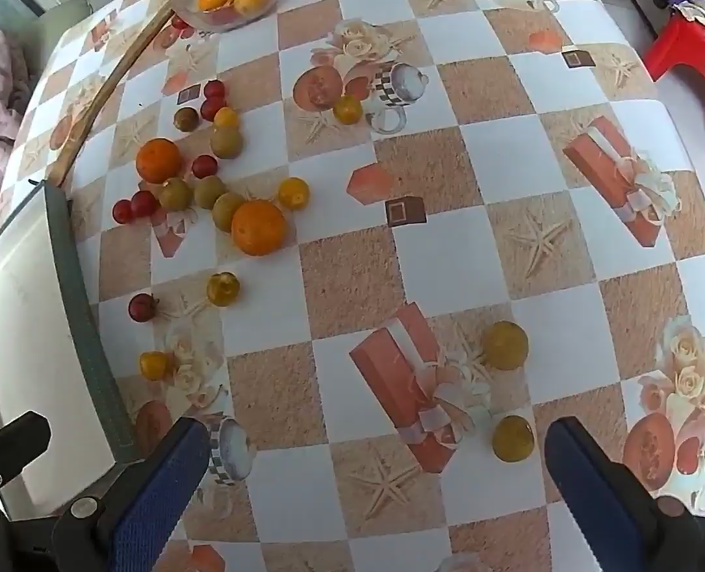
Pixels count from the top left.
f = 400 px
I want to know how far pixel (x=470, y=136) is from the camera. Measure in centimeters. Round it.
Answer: 26 centimeters.
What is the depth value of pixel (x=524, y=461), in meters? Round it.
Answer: 0.21 meters.
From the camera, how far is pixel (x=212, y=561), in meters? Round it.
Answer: 0.23 meters.
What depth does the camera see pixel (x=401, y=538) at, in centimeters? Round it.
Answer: 21 centimeters.
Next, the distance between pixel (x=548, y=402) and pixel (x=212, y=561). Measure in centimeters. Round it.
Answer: 26 centimeters.
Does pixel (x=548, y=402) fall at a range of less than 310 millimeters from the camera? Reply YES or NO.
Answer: YES.
